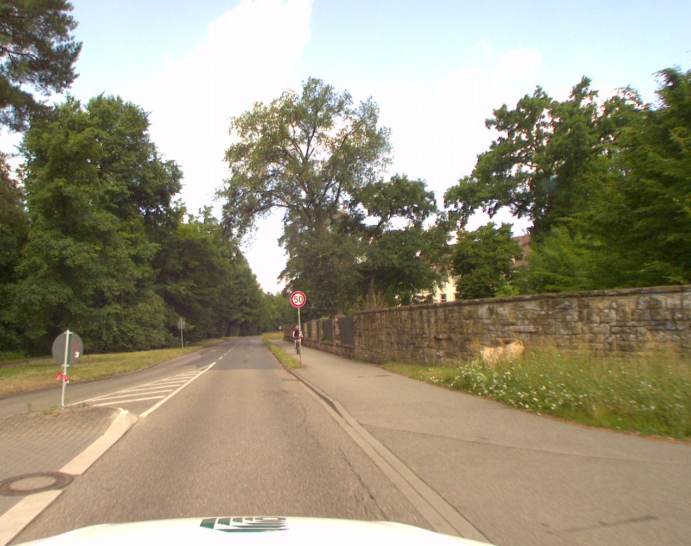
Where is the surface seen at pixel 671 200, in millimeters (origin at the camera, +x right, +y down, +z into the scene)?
(7076, -1529, 13874)

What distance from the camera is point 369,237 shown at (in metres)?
57.2

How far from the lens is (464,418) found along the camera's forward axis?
8.06m

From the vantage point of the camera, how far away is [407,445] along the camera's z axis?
633 cm

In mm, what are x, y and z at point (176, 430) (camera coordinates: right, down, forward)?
(-2378, 2179, 6921)

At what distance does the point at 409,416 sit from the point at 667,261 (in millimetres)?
8395

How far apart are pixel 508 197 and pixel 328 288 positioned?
2136cm

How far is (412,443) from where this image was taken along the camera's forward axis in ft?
21.3

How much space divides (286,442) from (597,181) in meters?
18.2

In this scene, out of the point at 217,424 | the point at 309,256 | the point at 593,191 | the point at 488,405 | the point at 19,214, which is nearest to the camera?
the point at 217,424

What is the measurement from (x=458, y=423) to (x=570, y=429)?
1349 millimetres

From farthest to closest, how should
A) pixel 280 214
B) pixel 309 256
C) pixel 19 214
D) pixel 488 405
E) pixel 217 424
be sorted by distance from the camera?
pixel 280 214 → pixel 309 256 → pixel 19 214 → pixel 488 405 → pixel 217 424

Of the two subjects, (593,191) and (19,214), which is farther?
(593,191)

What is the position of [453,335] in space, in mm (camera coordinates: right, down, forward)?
(2868, 1779, 15807)

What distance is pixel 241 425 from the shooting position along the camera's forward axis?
744 centimetres

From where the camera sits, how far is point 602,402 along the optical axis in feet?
25.9

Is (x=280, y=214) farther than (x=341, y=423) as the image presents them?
Yes

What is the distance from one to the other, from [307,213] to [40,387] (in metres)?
35.8

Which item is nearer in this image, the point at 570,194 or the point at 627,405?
the point at 627,405

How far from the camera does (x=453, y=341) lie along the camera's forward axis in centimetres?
1576

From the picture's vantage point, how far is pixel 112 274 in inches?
1014

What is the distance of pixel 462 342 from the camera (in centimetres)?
1560

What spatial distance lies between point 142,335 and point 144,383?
2579 cm
